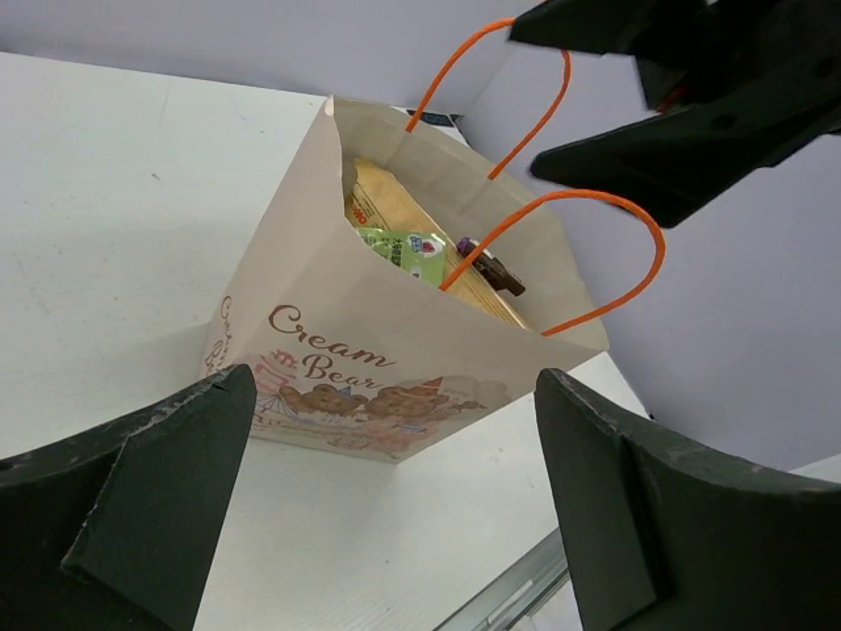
TCP lateral offset to the light green packet: 0.8 cm right.
the paper bag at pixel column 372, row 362 distance from fingertips: 20.0 cm.
camera depth of the light green packet: 35.9 cm.
